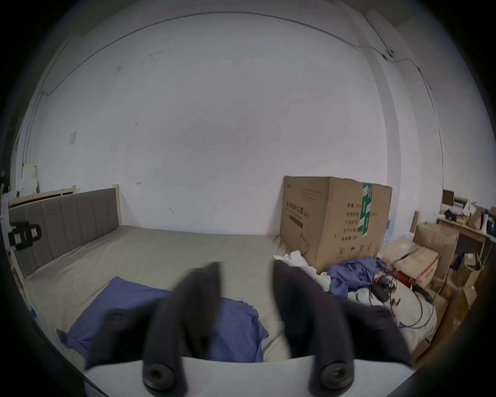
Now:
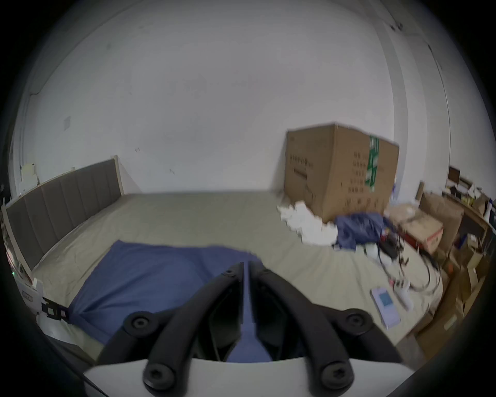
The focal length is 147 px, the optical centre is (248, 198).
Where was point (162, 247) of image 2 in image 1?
[162, 290]
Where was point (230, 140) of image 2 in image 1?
[229, 184]
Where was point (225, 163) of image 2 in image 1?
[223, 207]
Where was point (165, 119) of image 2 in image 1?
[168, 158]
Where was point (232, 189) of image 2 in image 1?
[229, 232]
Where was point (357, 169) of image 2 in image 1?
[351, 218]
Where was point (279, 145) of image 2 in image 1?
[276, 190]
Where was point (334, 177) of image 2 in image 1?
[328, 229]
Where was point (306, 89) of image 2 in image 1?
[304, 134]
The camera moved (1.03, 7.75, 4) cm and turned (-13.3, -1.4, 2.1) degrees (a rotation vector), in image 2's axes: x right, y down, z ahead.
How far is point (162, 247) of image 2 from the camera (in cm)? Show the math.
In image 1: (162, 290)
Lens distortion: too large to triangulate
Estimated depth ≈ 48.9 cm
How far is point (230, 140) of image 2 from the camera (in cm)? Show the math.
In image 1: (229, 184)
Lens distortion: small
Without the rotation = (229, 184) rotated by (13.3, 1.4, -2.1) degrees = (231, 149)
Parallax in y = 149 − 140 = 9 px, too small to triangulate
Estimated depth ≈ 103.8 cm
